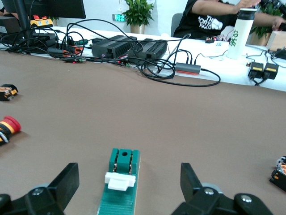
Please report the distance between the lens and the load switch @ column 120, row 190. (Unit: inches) Looks like 9.2 inches.
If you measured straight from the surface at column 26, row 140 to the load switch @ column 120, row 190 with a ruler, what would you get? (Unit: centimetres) roughly 23.9 centimetres
